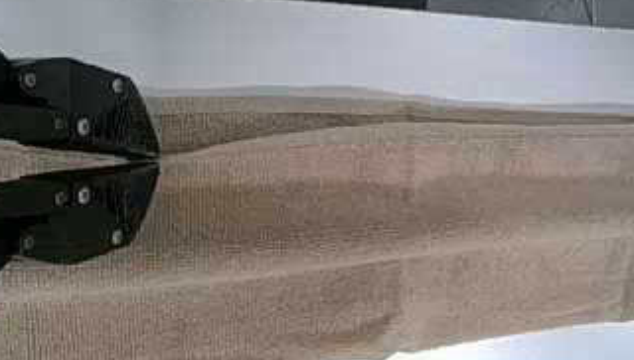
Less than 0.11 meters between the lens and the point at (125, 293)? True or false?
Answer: false
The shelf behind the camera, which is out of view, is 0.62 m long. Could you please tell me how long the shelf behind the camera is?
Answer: The shelf behind the camera is 0.62 m long.
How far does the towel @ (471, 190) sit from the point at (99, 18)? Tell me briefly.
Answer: distance from the point at (99, 18) to the towel @ (471, 190) is roughly 0.226 meters
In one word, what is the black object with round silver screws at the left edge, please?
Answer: Gripper
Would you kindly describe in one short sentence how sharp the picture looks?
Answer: The picture looks somewhat soft and grainy, with little fine detail.
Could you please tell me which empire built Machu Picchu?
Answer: The Inca Empire
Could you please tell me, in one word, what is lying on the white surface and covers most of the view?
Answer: Cloth
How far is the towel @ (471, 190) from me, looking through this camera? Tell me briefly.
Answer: The towel @ (471, 190) is at a depth of 0.266 meters.
